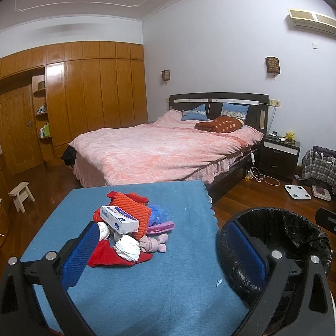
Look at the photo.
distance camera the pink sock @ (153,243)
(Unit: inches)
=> 13.2 inches
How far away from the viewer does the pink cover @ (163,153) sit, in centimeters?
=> 101.3 centimeters
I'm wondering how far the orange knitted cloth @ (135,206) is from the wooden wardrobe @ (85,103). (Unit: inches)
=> 121.8 inches
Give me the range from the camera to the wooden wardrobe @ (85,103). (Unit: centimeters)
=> 267.7 centimeters
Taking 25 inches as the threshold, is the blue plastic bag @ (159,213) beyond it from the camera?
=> No
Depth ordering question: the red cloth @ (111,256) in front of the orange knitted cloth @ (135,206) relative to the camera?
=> Yes
